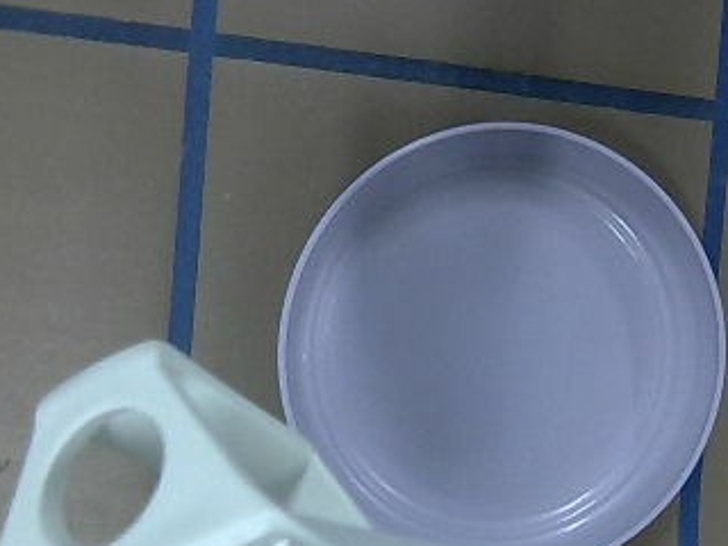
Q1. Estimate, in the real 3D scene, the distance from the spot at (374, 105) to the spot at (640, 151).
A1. 12.5 centimetres

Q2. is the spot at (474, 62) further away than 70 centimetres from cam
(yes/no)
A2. no

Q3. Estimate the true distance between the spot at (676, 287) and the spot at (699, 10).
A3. 13.2 centimetres

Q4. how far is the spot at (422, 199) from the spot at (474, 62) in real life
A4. 6.8 centimetres

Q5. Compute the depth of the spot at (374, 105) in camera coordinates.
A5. 47.2 centimetres

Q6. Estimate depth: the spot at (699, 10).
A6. 48.6 centimetres

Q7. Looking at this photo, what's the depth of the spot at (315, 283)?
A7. 45.3 centimetres

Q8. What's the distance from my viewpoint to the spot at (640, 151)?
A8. 48.3 centimetres

